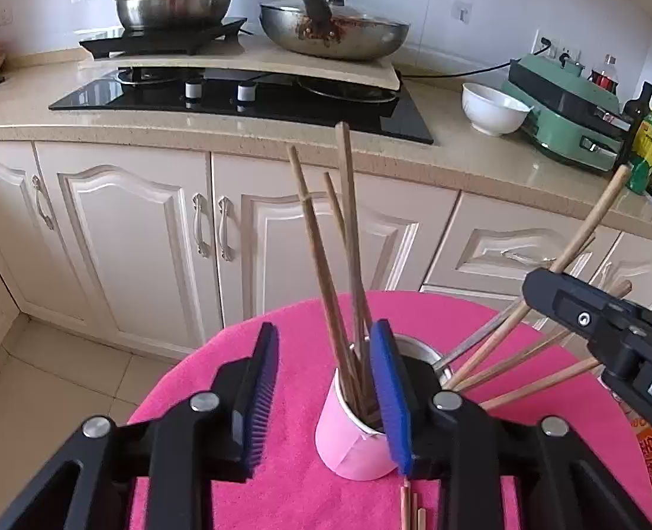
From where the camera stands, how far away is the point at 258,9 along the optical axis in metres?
0.830

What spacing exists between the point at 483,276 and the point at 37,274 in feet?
3.757

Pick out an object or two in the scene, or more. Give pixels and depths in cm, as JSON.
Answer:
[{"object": "pink cup", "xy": [354, 436], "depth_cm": 20.9}, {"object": "round pink-covered counter", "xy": [294, 524], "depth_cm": 23.1}]

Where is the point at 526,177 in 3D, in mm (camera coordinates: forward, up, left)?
(556, 149, -353)

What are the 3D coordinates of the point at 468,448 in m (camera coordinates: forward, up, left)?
(0.064, -0.038, -0.029)

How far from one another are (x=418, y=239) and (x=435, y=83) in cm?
56.7

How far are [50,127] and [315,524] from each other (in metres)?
0.723

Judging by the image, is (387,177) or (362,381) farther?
(387,177)

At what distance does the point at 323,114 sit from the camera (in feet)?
1.944

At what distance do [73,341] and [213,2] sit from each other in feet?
3.674

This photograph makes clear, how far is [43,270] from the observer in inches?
30.96

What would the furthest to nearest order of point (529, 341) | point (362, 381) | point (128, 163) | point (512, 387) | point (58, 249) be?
point (58, 249) → point (128, 163) → point (529, 341) → point (512, 387) → point (362, 381)

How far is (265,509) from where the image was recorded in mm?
238

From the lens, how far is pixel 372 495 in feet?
0.842

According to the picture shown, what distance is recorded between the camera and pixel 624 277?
656 millimetres

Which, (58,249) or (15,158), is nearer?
(15,158)

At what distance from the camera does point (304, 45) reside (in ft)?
1.890

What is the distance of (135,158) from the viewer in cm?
54.8
